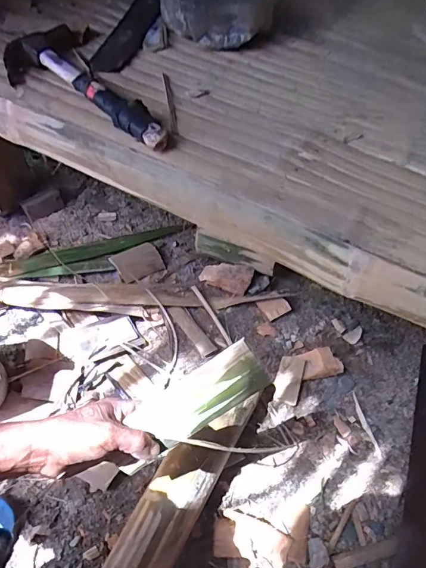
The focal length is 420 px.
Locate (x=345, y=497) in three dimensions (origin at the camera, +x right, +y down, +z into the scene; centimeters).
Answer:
(18.4, 29.8, 53.8)

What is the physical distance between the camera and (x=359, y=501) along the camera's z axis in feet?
1.76

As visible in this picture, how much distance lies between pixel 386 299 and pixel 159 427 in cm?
25.4

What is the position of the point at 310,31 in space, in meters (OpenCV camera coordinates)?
(0.132, -0.337, 0.725)

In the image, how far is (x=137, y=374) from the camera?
25.49 inches

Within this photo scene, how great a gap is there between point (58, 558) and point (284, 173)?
0.53 metres

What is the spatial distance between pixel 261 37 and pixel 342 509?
2.153 ft

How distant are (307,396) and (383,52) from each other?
1.644 feet

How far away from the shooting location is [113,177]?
0.54m

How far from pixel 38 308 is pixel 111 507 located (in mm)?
370

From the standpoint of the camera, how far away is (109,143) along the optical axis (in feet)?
1.70

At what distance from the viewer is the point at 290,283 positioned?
32.16 inches

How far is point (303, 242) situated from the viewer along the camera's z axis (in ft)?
1.46

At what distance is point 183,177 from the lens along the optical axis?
19.12 inches

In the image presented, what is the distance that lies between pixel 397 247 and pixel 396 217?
0.04 meters

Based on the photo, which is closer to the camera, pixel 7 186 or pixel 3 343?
pixel 3 343

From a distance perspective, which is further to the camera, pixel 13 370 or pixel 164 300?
pixel 164 300

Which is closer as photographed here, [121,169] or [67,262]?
[121,169]

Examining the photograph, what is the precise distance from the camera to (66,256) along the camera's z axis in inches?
31.76

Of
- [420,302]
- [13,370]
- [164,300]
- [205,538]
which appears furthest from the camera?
[164,300]

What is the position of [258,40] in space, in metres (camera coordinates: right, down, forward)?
(0.056, -0.311, 0.683)

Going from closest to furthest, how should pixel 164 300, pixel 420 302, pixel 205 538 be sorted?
pixel 420 302
pixel 205 538
pixel 164 300

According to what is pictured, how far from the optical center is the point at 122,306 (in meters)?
0.73
